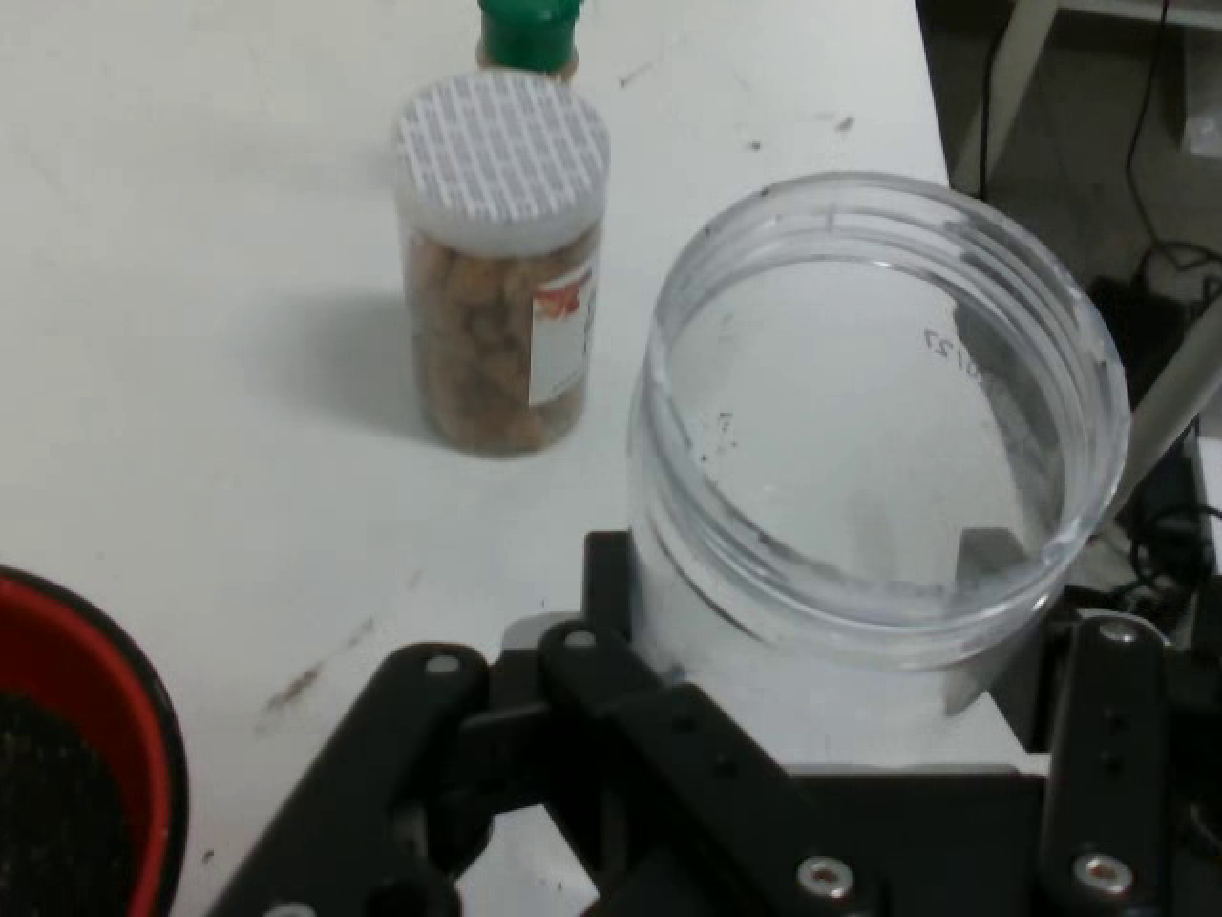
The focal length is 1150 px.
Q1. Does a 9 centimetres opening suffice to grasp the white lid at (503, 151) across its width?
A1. Yes

